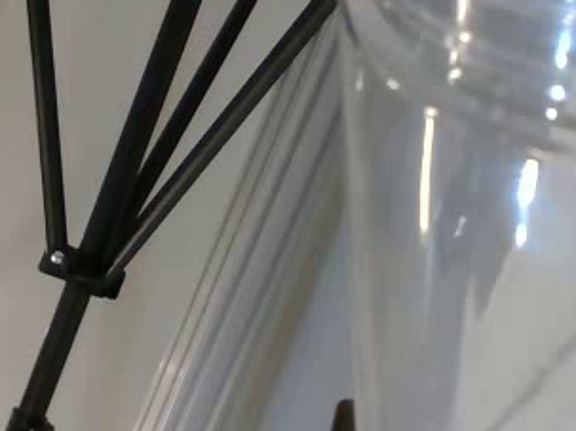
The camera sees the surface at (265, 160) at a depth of 1066 mm.
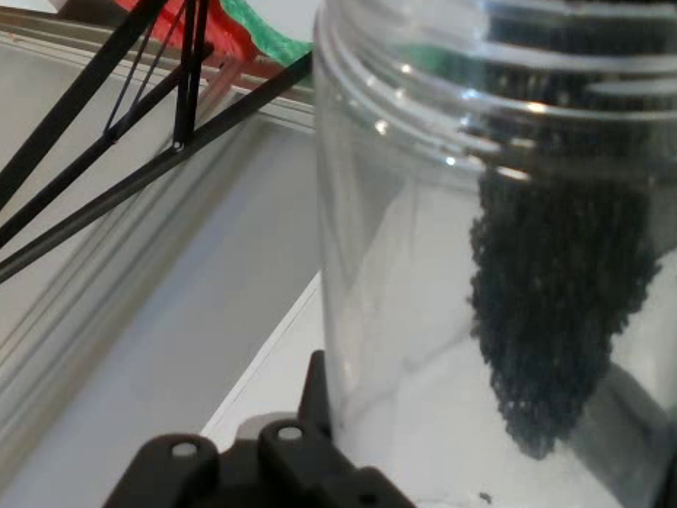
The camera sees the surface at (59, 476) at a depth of 945 mm.
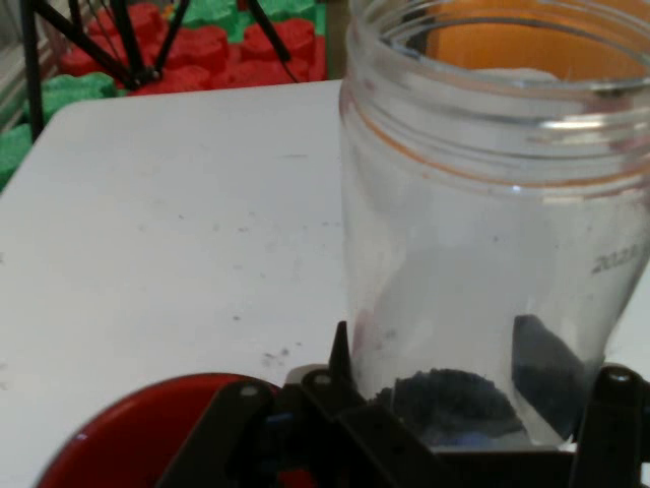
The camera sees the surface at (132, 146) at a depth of 678 mm.
